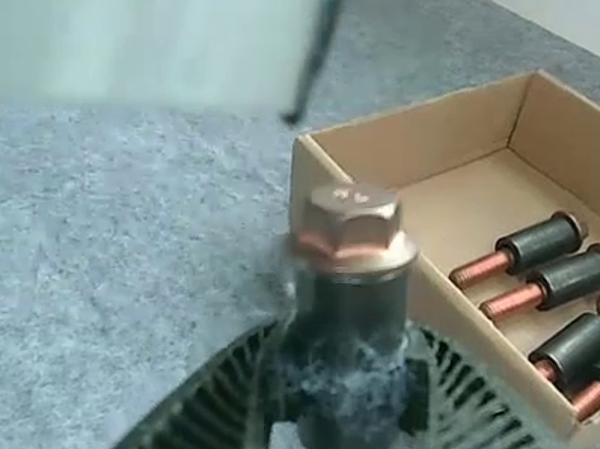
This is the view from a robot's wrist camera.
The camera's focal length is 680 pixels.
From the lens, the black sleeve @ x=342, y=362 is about 102mm away.
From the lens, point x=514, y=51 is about 467mm away.
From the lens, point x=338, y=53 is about 442mm away.
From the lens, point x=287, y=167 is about 347mm away.
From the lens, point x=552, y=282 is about 275mm away.
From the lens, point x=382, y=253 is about 98mm away.
